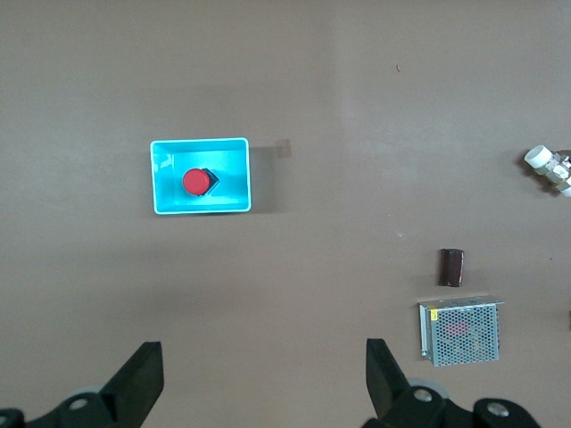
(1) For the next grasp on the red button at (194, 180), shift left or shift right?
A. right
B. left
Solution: B
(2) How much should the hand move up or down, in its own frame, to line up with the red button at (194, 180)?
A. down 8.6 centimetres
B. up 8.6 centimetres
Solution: B
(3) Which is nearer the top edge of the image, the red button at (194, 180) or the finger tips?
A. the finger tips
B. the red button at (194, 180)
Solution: B
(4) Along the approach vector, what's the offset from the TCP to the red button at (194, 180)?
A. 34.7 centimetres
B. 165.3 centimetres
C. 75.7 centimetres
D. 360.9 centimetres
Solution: A
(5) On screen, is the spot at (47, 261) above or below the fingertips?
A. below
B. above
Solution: B
